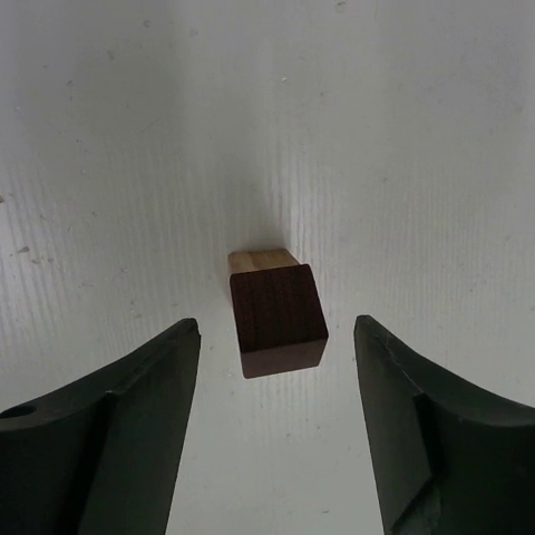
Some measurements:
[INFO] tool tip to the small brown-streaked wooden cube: 0.9 cm.
